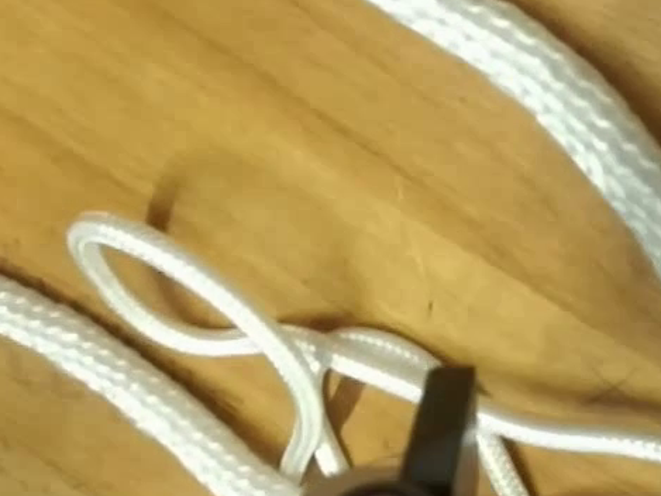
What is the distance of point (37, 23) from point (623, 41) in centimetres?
14.4

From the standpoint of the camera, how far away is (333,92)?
22.2 centimetres

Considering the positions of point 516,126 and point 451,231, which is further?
point 451,231

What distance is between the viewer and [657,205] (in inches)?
6.99

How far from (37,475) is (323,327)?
14.4 centimetres

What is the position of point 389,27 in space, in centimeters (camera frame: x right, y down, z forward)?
(1.2, -4.4, 20.7)

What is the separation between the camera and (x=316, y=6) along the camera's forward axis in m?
0.215

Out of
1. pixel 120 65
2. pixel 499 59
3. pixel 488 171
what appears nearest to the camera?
pixel 499 59

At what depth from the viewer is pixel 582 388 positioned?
0.219m

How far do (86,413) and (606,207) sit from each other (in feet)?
0.609

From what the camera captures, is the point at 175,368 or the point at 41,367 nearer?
the point at 175,368

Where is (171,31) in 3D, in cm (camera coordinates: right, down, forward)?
(-3.3, -4.7, 24.0)

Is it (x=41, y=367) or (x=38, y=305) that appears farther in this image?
(x=41, y=367)

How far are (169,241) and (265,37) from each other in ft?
0.201

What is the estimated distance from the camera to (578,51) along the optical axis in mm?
186

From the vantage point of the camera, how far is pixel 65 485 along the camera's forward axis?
349mm

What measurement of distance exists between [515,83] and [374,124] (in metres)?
0.040

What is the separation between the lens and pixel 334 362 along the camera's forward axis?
250 millimetres

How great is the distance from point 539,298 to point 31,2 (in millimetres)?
136

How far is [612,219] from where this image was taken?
197 mm

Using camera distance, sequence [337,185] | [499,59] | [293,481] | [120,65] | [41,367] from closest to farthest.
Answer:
[499,59] < [337,185] < [120,65] < [293,481] < [41,367]

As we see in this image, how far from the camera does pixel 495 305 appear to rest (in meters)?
0.223

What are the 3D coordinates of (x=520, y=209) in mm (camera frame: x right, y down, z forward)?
(38, -8, 208)
